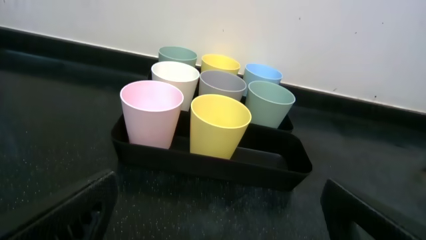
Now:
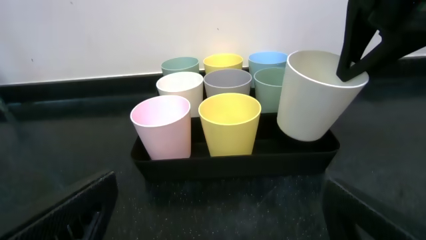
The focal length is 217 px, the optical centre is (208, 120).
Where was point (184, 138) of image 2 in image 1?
[169, 129]
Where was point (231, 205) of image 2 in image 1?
[201, 204]
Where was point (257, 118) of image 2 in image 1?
[245, 127]
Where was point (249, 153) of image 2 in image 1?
[228, 158]
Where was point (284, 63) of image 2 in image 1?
[278, 80]
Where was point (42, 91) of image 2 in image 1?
[21, 40]
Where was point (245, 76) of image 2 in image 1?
[240, 83]
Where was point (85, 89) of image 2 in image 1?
[70, 52]
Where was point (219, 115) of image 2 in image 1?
[209, 115]
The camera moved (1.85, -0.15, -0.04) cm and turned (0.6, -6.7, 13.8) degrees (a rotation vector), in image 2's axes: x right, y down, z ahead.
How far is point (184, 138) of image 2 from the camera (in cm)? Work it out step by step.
Match in image 1: (169, 129)
Lens distortion: small
With the camera's turn undone = (169, 129) rotated by (-0.6, 6.7, -13.8) degrees = (198, 137)
Disparity in x = 198 - 184 = 14 px
Pixels from centre = 198 - 208 = -10 px
Depth = (focal length * move right - pixels from centre * move ahead) / disparity = (217 * 1.85 - (-10) * (-0.04)) / 14 = (401.45 - 0.4) / 14 = 401.05 / 14 = 28.6 cm
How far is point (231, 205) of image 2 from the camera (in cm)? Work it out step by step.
Match in image 1: (201, 204)
Lens distortion: small
With the camera's turn undone = (201, 204) rotated by (-0.6, 6.7, -13.8) degrees = (247, 204)
Disparity in x = 247 - 231 = 16 px
Pixels from centre = 247 - 208 = 39 px
Depth = (focal length * move right - pixels from centre * move ahead) / disparity = (217 * 1.85 - 39 * (-0.04)) / 16 = (401.45 - (-1.56)) / 16 = 403.01 / 16 = 25.2 cm
